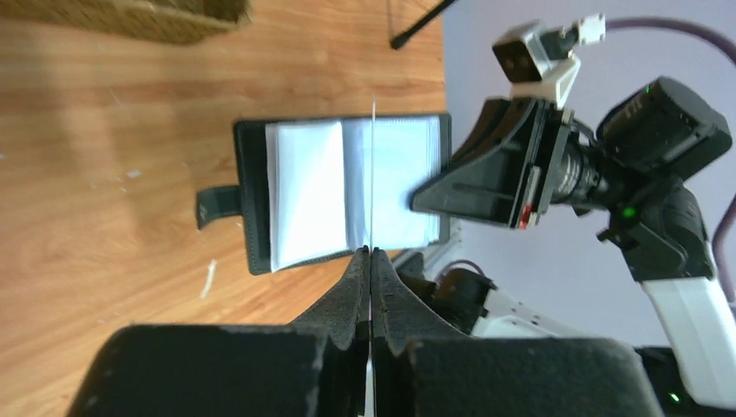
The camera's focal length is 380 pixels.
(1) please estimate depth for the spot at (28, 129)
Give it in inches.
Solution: about 8.5 in
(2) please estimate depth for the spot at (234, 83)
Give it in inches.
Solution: about 12.9 in
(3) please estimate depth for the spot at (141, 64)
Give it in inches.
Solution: about 10.4 in
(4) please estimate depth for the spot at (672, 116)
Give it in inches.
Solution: about 10.4 in
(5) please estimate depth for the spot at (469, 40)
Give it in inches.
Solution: about 27.6 in
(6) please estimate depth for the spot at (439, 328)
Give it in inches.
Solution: about 2.9 in
